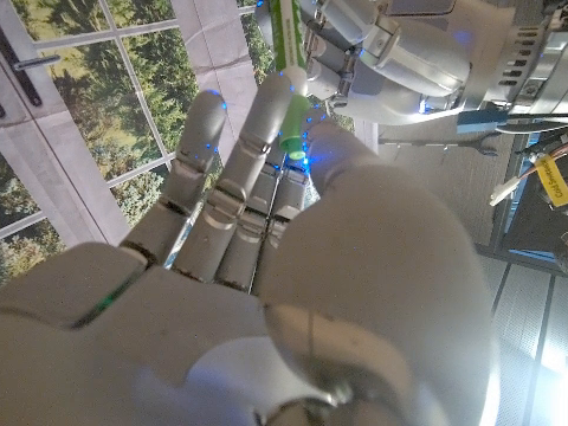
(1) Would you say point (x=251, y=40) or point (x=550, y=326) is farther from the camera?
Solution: point (x=550, y=326)
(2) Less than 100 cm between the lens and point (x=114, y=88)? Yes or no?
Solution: yes
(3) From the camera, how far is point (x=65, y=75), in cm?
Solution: 37.3 cm
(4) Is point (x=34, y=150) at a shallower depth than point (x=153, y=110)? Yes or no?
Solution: yes
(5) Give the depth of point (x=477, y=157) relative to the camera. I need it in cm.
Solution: 160.6 cm
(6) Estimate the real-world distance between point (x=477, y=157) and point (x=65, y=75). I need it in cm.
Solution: 186.8 cm
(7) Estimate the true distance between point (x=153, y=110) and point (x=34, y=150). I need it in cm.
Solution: 19.1 cm
